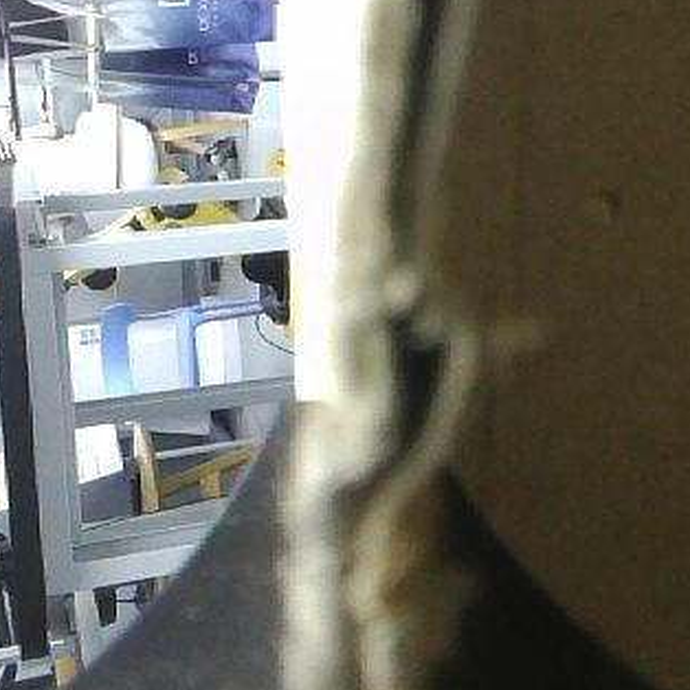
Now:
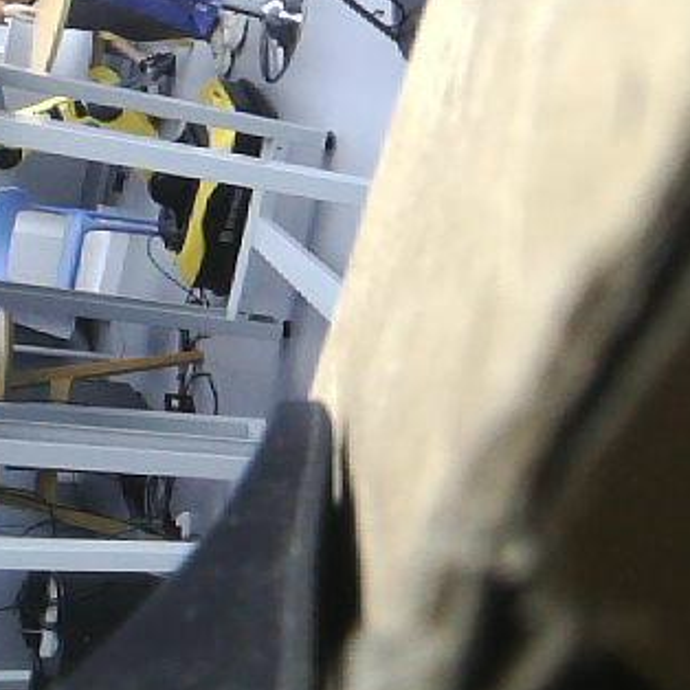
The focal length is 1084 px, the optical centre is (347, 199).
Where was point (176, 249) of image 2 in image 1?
[284, 321]
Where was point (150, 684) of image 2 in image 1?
on the gripper
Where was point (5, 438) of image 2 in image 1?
[171, 546]
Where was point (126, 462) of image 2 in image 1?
hidden
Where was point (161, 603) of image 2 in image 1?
on the gripper
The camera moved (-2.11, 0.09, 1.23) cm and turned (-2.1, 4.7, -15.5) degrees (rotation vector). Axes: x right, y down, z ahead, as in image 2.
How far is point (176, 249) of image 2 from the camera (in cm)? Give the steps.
In image 1: (284, 321)
Lens distortion: small
Corrected for the turn = (284, 321) rotated by (2.1, -4.7, 15.5) degrees = (170, 249)
Disparity in x = 170 − 176 = -6 px, too small to triangulate
Depth ≈ 303.8 cm
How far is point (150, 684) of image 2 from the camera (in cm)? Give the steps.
In image 1: it moves with the camera, so can't triangulate
Depth ≈ 6.7 cm
